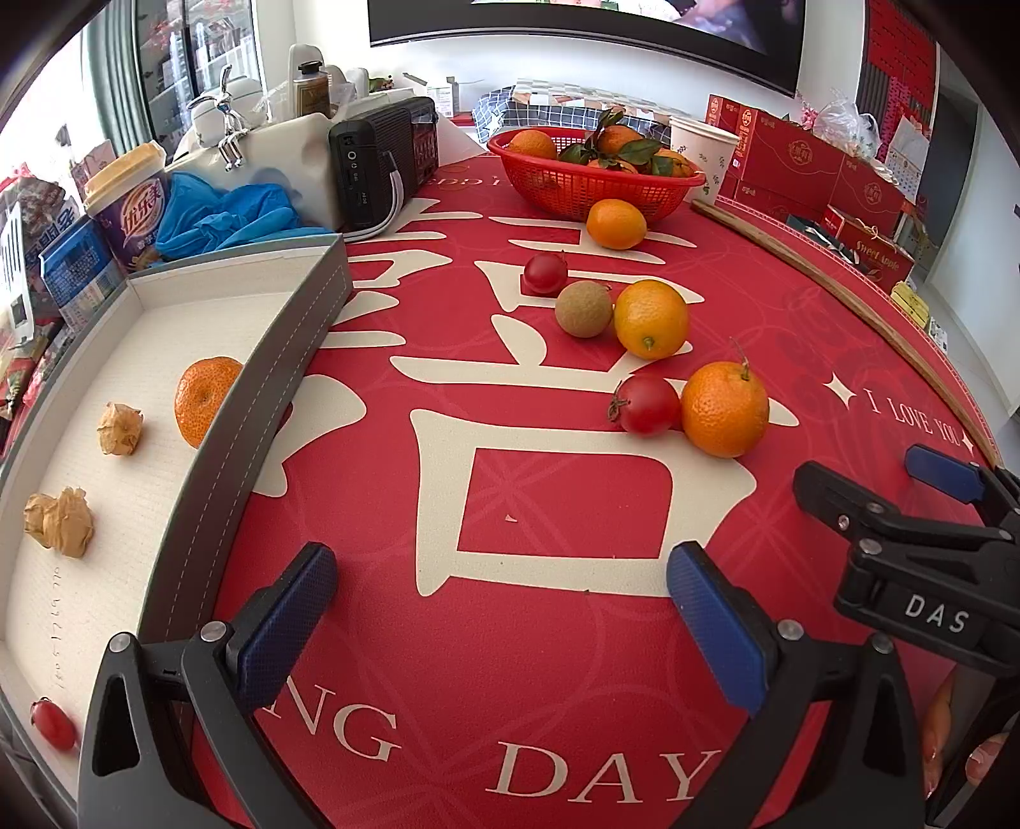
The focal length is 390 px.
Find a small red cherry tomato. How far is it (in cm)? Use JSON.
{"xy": [648, 405], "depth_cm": 12.5}
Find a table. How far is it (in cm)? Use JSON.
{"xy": [510, 670], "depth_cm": 9.3}
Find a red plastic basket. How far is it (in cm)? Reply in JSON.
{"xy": [574, 192], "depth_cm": 21.4}
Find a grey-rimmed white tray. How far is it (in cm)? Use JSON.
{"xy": [268, 383], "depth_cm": 12.8}
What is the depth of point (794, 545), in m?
0.11
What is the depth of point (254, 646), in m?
0.06
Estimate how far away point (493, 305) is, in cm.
18.4
